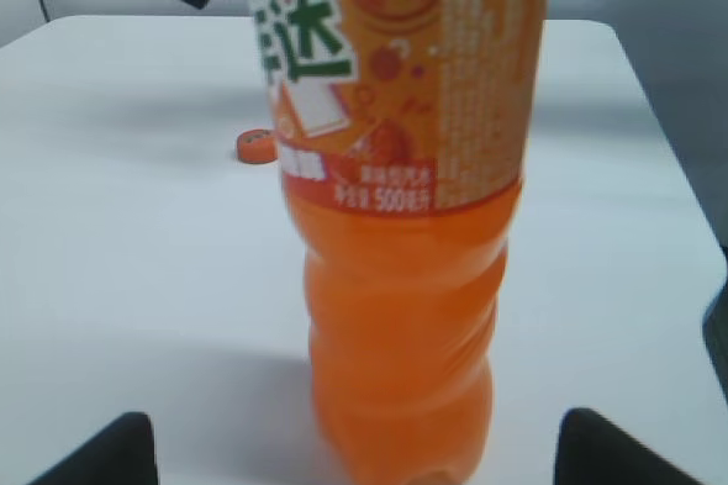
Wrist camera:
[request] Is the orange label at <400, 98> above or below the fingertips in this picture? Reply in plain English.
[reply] The orange label at <400, 98> appears above the fingertips in the picture.
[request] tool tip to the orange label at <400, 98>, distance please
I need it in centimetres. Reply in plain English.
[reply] 6.9 cm away.
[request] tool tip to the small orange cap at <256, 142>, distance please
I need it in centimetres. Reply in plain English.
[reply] 30.1 cm away.
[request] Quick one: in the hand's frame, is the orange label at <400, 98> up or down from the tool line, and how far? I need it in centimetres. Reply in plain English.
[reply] Shift 6.7 cm up.
